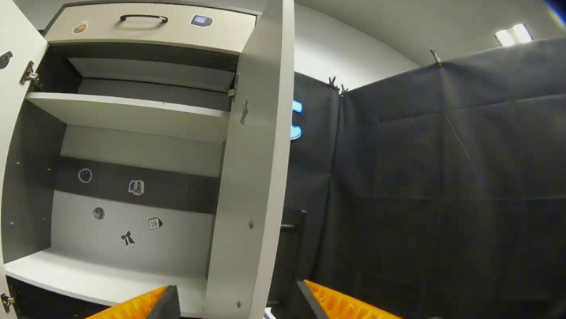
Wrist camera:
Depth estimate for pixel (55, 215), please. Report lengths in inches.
Looking through the camera, pixel (55, 215) is about 19 inches away.
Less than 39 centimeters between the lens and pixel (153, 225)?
no
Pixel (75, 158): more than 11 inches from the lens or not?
yes
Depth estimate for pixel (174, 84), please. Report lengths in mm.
The depth of pixel (174, 84) is 676 millimeters.
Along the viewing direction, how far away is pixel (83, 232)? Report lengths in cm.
From the lens, pixel (83, 232) is about 52 centimeters away.
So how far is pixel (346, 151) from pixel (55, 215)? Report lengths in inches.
The 3D distance between pixel (346, 151) and pixel (55, 215) comes to 51 inches.
